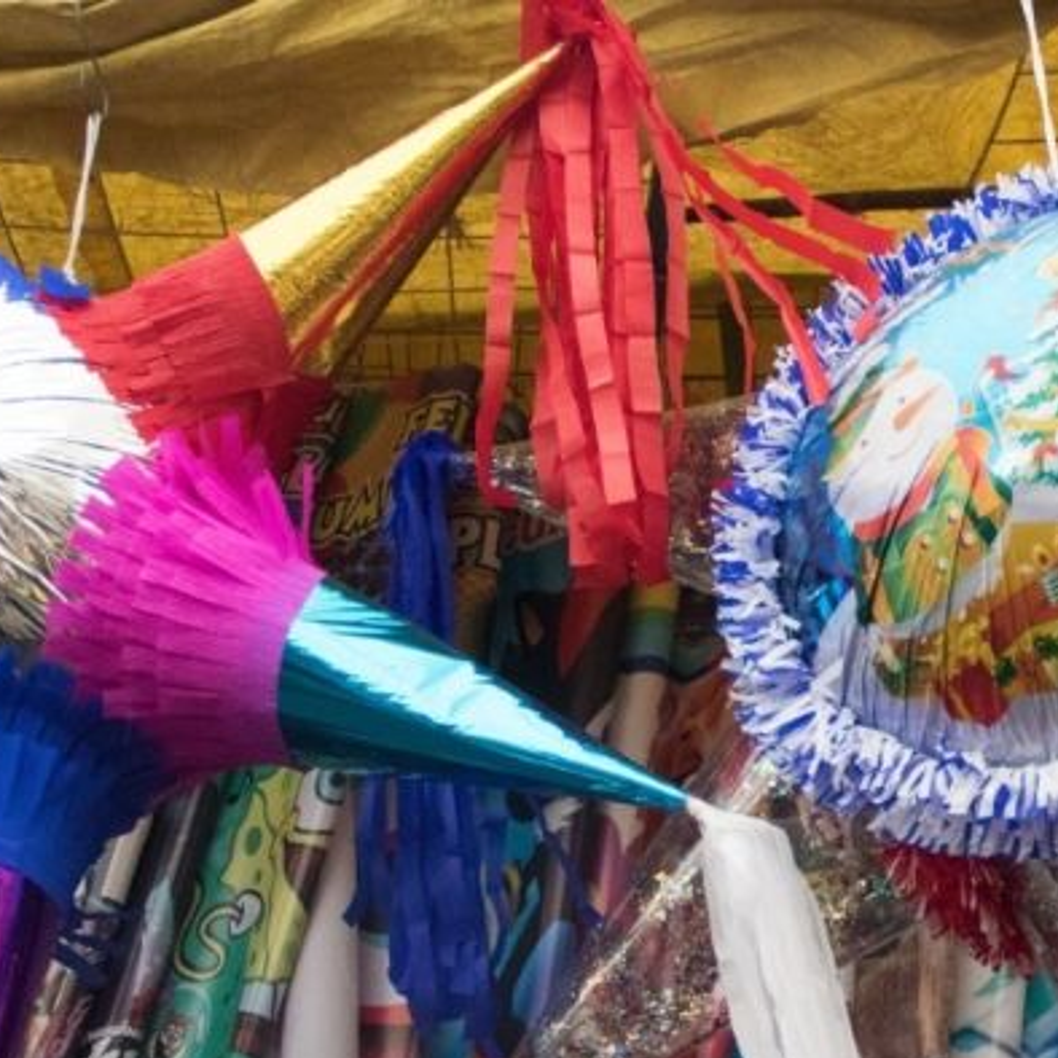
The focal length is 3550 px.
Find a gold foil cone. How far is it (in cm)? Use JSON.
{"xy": [379, 218], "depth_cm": 222.9}
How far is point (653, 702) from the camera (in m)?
2.870
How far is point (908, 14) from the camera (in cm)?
250.0
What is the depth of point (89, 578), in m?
2.067
